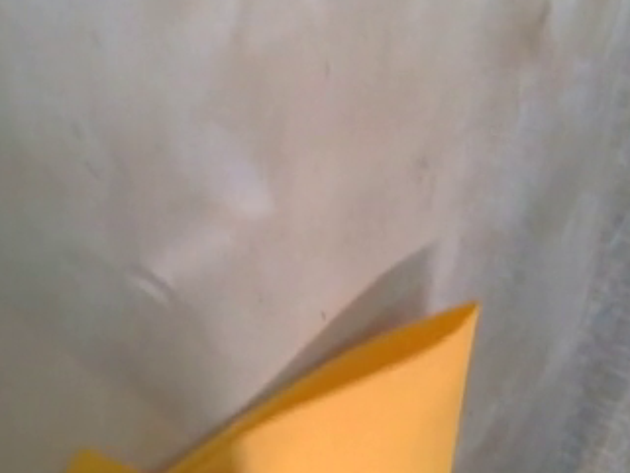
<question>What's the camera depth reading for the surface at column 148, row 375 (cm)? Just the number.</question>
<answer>7.8</answer>
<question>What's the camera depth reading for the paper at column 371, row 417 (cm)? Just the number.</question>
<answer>11.7</answer>
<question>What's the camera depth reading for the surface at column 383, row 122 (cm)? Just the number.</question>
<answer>10.6</answer>
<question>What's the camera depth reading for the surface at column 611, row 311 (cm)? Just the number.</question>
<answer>26.5</answer>
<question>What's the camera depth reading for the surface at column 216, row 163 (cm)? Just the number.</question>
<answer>7.9</answer>
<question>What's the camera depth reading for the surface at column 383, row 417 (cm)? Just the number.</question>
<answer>12.0</answer>
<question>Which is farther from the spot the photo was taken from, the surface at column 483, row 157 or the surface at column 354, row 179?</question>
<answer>surface at column 483, row 157</answer>
